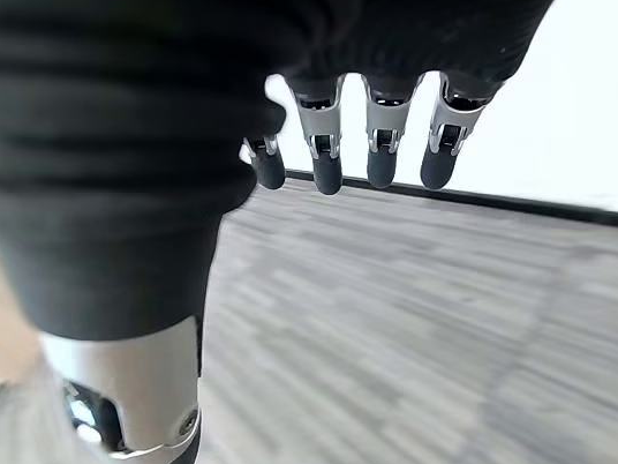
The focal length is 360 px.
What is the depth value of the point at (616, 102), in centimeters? 48 centimetres
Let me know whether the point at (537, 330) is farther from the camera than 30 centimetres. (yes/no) Yes
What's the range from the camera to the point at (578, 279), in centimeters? 61 centimetres
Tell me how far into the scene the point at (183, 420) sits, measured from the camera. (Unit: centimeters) 8 centimetres
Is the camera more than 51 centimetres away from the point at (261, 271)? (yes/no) Yes
